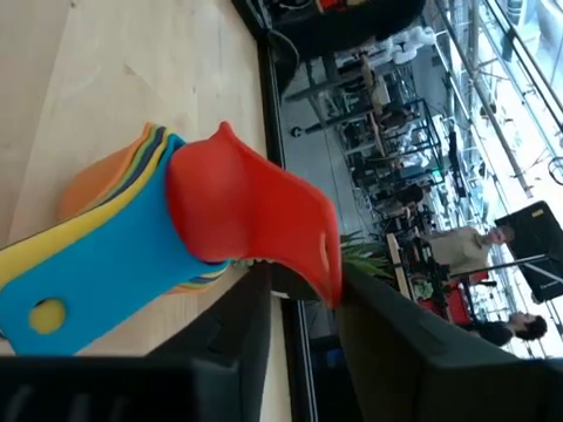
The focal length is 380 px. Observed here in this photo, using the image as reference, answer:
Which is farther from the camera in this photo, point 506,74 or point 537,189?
point 506,74

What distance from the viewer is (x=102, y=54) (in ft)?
0.79

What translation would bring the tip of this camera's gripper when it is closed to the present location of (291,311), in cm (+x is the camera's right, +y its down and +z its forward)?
(0.5, 8.8, 29.6)

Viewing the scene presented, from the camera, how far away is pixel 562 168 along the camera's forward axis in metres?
3.56

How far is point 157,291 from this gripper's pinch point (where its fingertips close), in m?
0.05

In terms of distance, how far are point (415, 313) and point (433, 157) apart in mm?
4581

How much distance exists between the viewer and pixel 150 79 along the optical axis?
0.29 metres

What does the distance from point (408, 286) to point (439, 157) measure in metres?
2.41

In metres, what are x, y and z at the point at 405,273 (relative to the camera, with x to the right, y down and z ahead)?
(0.763, 0.389, 2.376)

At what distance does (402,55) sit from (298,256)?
346.5 cm

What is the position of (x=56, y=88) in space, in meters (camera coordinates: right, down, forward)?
(-0.121, -0.066, 0.198)

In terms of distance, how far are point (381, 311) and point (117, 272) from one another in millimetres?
86

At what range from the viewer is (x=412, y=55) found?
3.17 m

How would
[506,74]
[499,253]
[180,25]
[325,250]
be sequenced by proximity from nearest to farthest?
[325,250] < [180,25] < [499,253] < [506,74]

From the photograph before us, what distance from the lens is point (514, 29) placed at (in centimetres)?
406.4

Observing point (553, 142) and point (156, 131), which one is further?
point (553, 142)

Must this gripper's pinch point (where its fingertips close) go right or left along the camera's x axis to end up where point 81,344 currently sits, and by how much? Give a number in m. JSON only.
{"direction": "left", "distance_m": 0.065}

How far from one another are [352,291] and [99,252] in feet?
0.26

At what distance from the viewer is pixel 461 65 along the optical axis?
4355 millimetres

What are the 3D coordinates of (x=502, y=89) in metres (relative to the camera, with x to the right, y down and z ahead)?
(2.339, -1.287, 4.099)

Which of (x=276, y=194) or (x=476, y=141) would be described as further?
(x=476, y=141)

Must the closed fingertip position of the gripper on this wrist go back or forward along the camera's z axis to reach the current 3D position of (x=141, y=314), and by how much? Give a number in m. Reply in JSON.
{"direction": "forward", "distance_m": 0.104}

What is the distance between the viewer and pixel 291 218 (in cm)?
10.4

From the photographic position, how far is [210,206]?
4.84 inches

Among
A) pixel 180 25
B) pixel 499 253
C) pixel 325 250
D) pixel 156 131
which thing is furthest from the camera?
pixel 499 253

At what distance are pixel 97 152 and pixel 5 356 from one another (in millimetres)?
202

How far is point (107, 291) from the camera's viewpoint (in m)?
0.12
